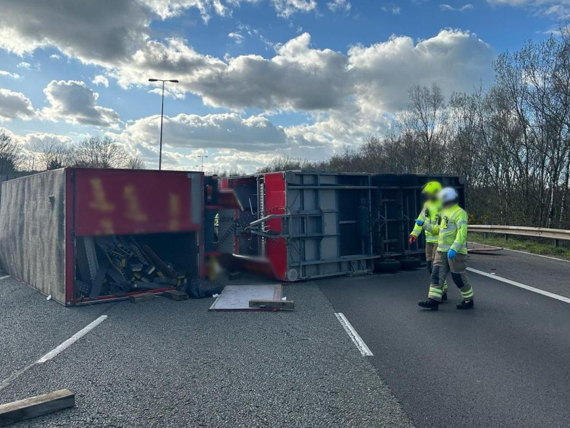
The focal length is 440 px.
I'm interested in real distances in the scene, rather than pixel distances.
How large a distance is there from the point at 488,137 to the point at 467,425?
25803mm

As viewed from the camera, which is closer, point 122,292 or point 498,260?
point 122,292

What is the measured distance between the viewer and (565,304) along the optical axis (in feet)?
23.7

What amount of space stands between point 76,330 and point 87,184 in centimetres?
268

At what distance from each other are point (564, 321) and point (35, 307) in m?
8.21

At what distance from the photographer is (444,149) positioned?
32944 mm

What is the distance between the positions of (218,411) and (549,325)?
4.80 m

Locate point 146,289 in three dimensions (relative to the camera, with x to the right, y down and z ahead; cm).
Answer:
(-263, 144, 829)

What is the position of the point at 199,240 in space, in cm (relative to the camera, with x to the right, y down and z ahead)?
(-174, 54, 888)

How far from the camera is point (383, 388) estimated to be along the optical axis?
13.2ft

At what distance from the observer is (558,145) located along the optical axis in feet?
63.1

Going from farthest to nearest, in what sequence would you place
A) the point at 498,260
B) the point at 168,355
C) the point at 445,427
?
the point at 498,260 → the point at 168,355 → the point at 445,427

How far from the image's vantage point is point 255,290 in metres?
8.70

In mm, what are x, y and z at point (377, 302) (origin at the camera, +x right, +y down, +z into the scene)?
(1589, 1524, 7588)

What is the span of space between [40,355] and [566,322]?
6813 mm

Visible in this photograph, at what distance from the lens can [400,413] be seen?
3.53 metres

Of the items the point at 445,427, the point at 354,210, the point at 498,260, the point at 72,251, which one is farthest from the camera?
the point at 498,260

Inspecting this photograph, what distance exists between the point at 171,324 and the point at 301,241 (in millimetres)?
4055

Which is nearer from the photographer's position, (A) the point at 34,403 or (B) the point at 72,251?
(A) the point at 34,403

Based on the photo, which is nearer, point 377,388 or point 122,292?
point 377,388

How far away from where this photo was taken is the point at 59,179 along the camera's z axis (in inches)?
298

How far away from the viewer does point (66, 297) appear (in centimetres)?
733

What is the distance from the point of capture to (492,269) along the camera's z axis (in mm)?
10866
